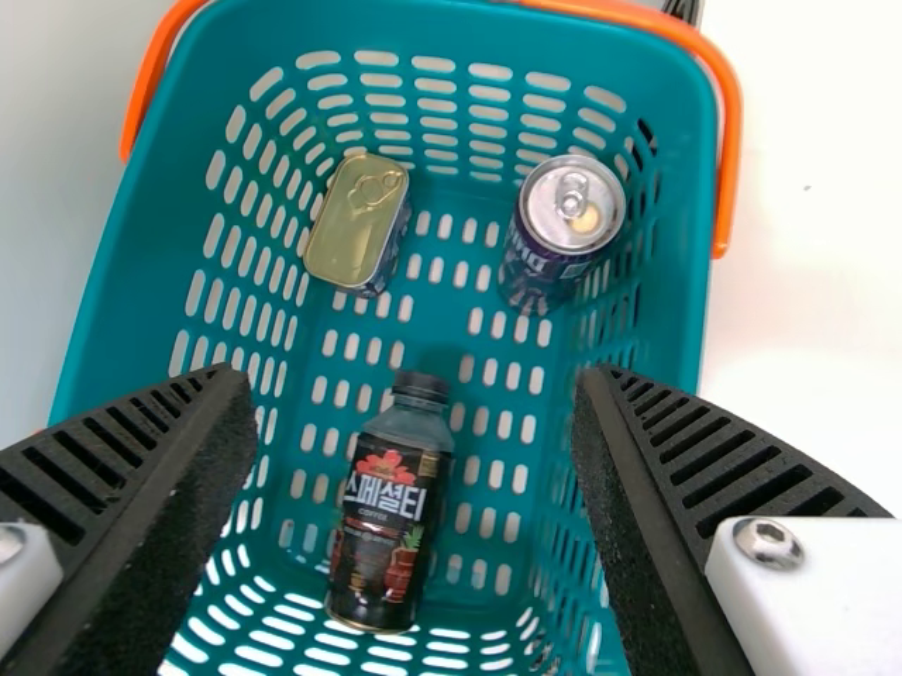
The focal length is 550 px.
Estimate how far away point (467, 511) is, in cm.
40.3
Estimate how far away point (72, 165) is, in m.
0.313
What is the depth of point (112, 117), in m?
0.322
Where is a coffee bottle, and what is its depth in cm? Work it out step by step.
Pixel: (379, 571)
Endpoints: (360, 630), (423, 373)
Span in the image = sqrt((423 - 360)**2 + (630 - 373)**2) = 265 px
Real span ~ 16.2 cm
Distance from the camera = focal length * real span / span in the image = 550 * 16.2 / 265 = 33.6 cm
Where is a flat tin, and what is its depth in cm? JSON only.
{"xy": [357, 220], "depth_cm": 39.3}
